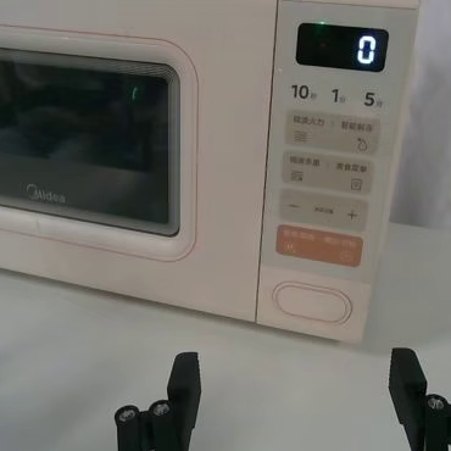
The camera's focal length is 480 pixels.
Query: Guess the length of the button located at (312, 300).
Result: About 58 mm.
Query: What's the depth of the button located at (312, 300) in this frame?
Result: About 345 mm.
